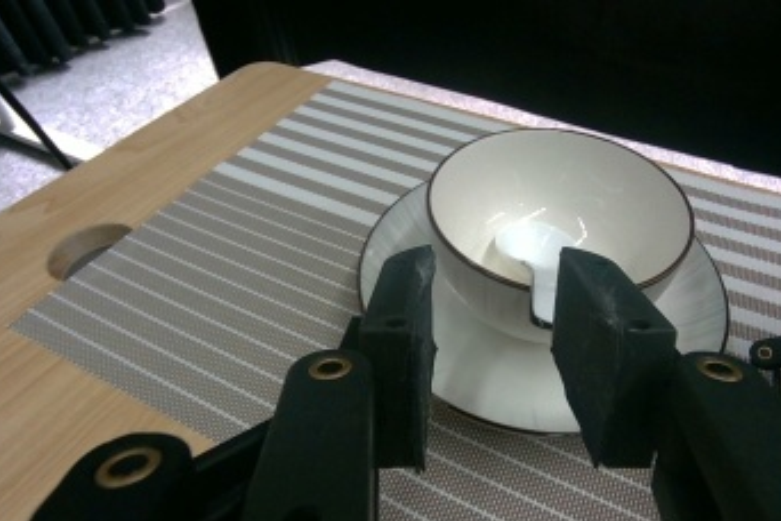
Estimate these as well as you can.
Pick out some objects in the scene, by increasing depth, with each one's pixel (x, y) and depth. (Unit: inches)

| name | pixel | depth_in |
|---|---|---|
| white saucer | [496, 378] | 9.1 |
| white spoon | [537, 245] | 9.7 |
| white bowl | [610, 199] | 9.8 |

